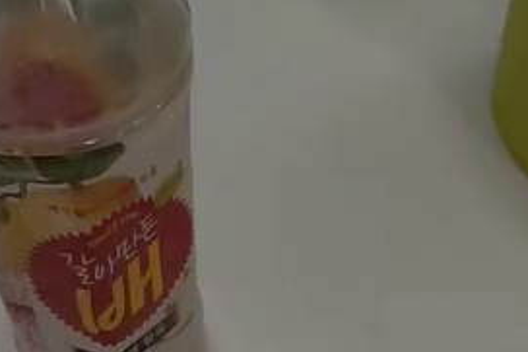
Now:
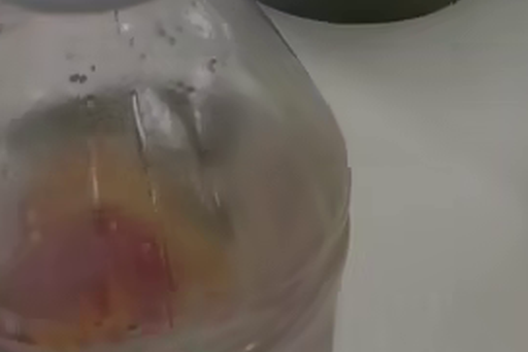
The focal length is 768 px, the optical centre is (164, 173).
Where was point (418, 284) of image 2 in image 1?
[324, 147]
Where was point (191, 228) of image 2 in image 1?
[74, 61]
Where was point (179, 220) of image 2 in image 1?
[67, 56]
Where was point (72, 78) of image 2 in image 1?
out of view
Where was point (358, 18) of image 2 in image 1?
out of view
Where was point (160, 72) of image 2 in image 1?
out of view
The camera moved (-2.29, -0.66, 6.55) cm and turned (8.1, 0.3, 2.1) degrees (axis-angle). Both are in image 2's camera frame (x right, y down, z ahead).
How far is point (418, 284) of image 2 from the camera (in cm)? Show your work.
In image 1: (324, 147)
Lens distortion: small
With the camera's turn undone = (324, 147) rotated by (-8.1, -0.3, -2.1) degrees = (321, 250)
Shift in x = 321 - 418 = -97 px
Pixels from centre = 321 - 164 = 157 px
Depth = (focal length × move right - pixels from centre × move ahead) / shift = (768 × (-2.29) - 157 × 6.55) / (-97) = (-1758.72 - 1028.35) / (-97) = -2787.07 / (-97) = 28.7 cm
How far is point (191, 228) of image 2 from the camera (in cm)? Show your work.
In image 1: (74, 61)
Lens distortion: small
With the camera's turn undone = (74, 61) rotated by (-8.1, -0.3, -2.1) degrees = (69, 174)
Shift in x = 69 - 191 = -122 px
Pixels from centre = 69 - 164 = -95 px
Depth = (focal length × move right - pixels from centre × move ahead) / shift = (768 × (-2.29) - (-95) × 6.55) / (-122) = (-1758.72 - (-622.25)) / (-122) = -1136.47 / (-122) = 9.3 cm
